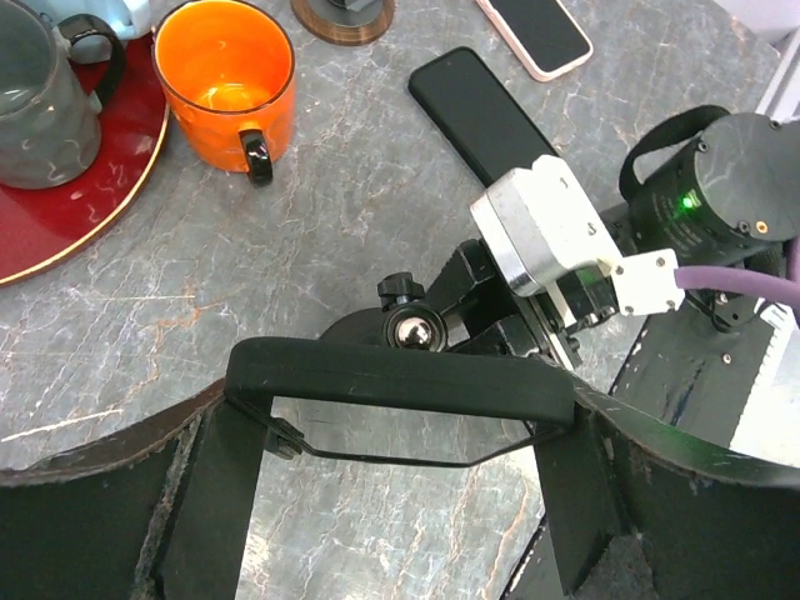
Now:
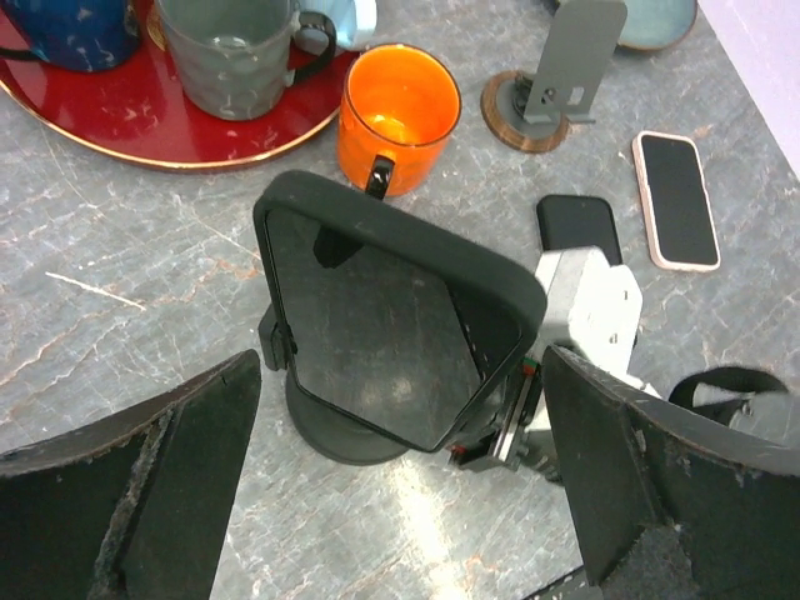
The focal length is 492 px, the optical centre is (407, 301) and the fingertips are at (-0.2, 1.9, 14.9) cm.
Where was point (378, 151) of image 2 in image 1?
[237, 129]
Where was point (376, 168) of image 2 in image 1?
[247, 146]
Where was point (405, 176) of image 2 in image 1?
[276, 136]
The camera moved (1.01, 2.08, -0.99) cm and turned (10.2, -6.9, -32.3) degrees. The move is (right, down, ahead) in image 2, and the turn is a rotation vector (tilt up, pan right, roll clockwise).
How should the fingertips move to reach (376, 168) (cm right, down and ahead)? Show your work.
Same point in image 1: (247, 146)
Lens distortion: small
Corrected for the turn = (247, 146) rotated by (-10.2, 6.9, 32.3) degrees = (390, 195)
Disparity in y = 195 − 168 = 27 px
Pixels from centre = 195 − 301 = -106 px
Depth = (focal length × move down − pixels from centre × move ahead) / disparity = (492 × 2.08 − (-106) × (-0.99)) / 27 = (1023.36 − 104.94) / 27 = 918.42 / 27 = 34.0 cm
Right of the camera = (x − centre x) × depth / focal length = (376 − 407) × 34.0 / 492 = -2.1 cm
Down from the camera = (y − centre y) × depth / focal length = (168 − 301) × 34.0 / 492 = -9.2 cm
Offset = (right, down, depth) − fingertips = (-2.1, -9.2, 34.0) − (-0.2, 1.9, 14.9) = (-1.9, -11.1, 19.1) cm
Would closing now pinch that exact spot? no
